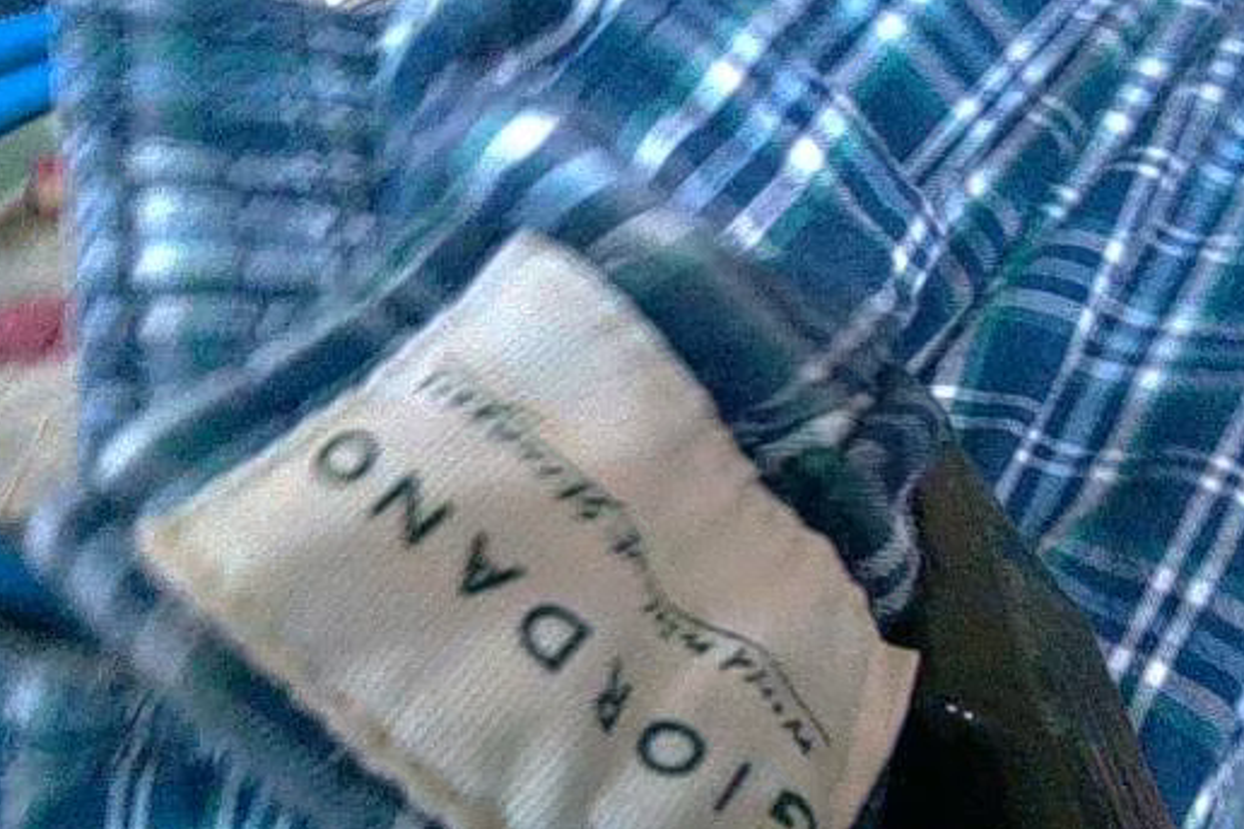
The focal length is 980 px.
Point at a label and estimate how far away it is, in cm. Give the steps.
Position in the image: (531, 584)
Edge pixels: (402, 789), (769, 492)
Span in pixels = √((769 − 402)² + (789 − 492)²) = 472 px
Physical span ≈ 2.9 cm
Distance = focal length × physical span ÷ span in pixels = 980 × 2.9 ÷ 472 = 6.0 cm
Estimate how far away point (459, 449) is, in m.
0.060
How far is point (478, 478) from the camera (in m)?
0.060
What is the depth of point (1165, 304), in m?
0.108
